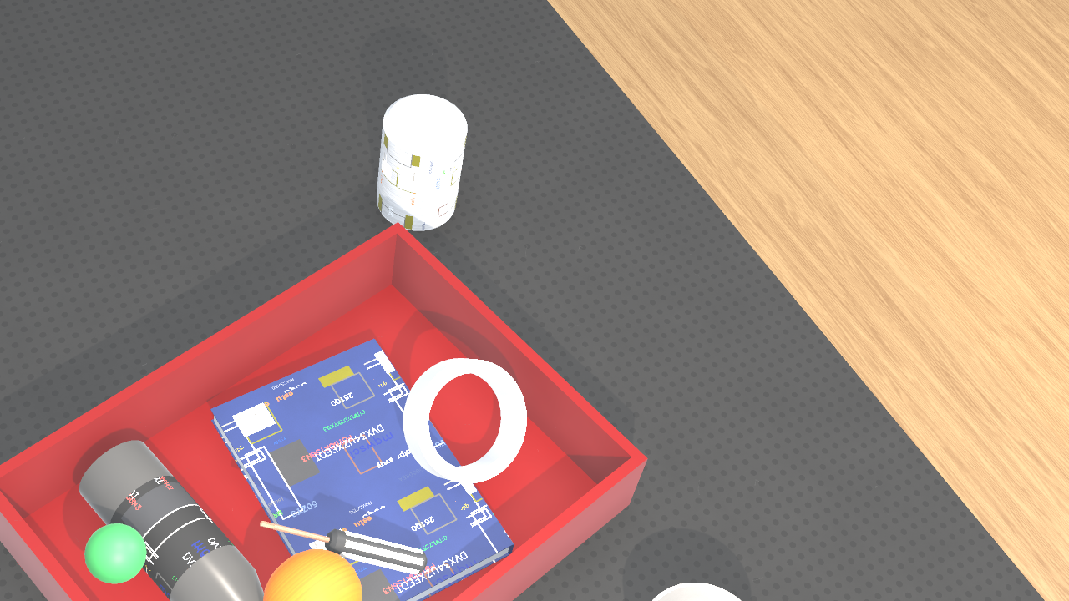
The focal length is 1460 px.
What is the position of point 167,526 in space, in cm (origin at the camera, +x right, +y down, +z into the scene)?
(-26.8, 16.5, 106.5)

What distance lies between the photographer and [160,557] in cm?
105.8

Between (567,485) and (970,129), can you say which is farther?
(970,129)

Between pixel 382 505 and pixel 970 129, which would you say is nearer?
pixel 382 505

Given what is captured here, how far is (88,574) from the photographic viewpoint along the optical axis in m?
1.097

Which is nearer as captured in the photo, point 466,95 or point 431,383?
point 431,383

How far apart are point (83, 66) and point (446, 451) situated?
0.549m

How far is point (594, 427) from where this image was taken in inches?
45.78

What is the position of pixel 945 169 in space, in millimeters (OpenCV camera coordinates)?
(722, -229, 2564)

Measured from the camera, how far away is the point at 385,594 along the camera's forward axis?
1.102 m

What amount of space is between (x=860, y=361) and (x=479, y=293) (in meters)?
1.125

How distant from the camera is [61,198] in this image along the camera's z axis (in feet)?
4.290

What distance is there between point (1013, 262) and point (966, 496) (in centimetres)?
48.9

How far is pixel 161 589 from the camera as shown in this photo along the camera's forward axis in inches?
42.06

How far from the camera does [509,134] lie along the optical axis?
1.432 metres

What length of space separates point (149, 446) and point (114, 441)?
0.121 ft

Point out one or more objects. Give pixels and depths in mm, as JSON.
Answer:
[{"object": "ball", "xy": [115, 553], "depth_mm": 1030}]

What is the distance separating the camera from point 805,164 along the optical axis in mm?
2522
